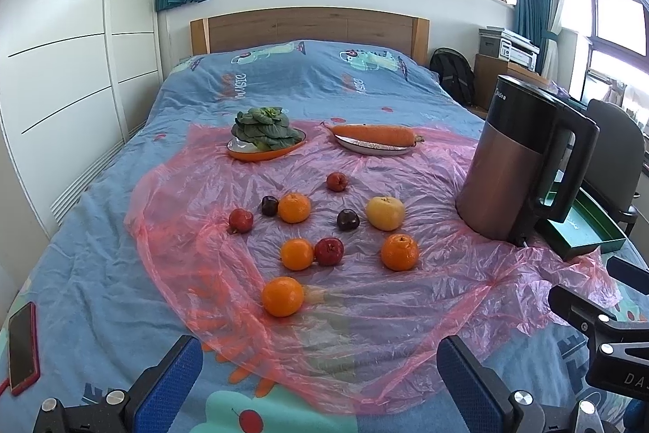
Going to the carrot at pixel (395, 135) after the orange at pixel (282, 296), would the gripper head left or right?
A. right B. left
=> A.
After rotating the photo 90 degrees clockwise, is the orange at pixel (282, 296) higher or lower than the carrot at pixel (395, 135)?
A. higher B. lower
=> A.
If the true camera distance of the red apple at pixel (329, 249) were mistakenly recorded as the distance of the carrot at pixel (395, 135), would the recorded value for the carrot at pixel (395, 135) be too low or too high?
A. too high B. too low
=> B.
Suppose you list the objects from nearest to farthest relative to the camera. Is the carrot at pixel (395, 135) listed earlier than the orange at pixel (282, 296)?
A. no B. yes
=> A.
